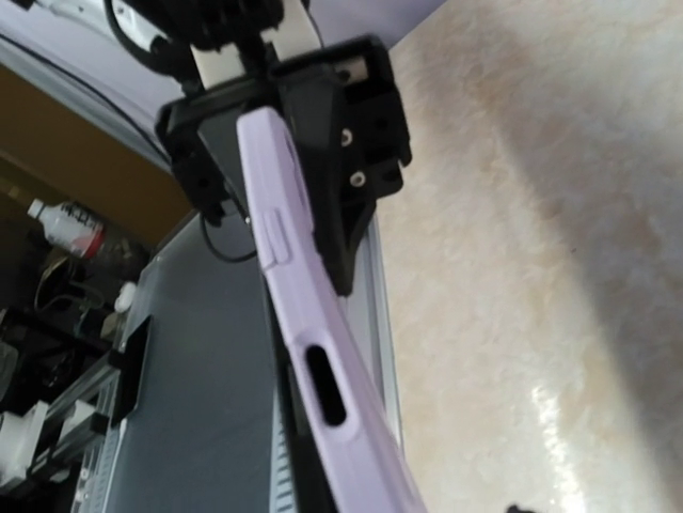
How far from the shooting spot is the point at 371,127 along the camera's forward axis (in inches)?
8.82

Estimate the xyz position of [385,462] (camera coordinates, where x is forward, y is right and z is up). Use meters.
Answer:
(0.099, 0.009, -0.039)

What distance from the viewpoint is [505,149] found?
39.9 cm

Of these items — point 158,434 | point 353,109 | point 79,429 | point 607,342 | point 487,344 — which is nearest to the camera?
point 353,109

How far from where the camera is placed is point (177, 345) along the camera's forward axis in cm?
66.2

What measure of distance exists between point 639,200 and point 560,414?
0.428 ft

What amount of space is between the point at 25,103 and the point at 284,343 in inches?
64.12

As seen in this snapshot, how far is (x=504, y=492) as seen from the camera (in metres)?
0.263

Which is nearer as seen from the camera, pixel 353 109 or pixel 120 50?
pixel 353 109

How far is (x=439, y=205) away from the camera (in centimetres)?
42.6

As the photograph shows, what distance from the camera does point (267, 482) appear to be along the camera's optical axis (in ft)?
1.321

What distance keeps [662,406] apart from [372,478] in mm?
194

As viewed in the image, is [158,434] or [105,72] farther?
[105,72]

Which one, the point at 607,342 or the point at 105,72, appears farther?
the point at 105,72

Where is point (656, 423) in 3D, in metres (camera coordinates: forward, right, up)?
(0.223, 0.147, -0.077)

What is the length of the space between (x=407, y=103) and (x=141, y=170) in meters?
1.239

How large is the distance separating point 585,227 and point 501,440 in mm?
135

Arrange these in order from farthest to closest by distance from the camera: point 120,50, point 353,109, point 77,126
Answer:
point 77,126
point 120,50
point 353,109

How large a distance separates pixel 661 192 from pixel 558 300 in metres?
0.085

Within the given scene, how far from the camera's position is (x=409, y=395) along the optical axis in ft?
1.138

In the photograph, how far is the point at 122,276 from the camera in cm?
95.0

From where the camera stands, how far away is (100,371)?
783 mm

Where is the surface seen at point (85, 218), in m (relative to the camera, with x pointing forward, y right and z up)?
(0.897, -0.436, 0.066)
